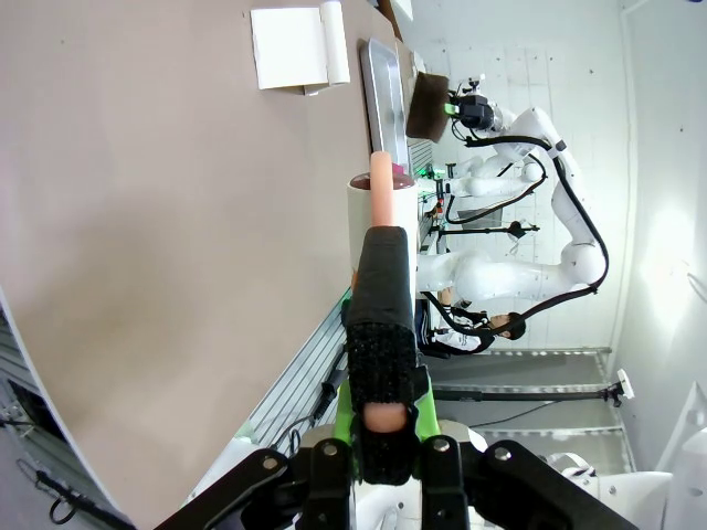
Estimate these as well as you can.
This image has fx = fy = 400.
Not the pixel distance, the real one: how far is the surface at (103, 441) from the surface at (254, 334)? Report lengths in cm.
21.7 centimetres

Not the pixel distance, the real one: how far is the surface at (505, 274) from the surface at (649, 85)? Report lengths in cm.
300.3 centimetres

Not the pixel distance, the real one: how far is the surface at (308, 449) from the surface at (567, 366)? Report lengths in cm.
450.3 centimetres

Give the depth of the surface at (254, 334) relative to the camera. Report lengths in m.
0.426 metres

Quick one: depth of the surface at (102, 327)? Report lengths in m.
0.238 metres

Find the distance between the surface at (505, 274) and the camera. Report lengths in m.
1.043 metres

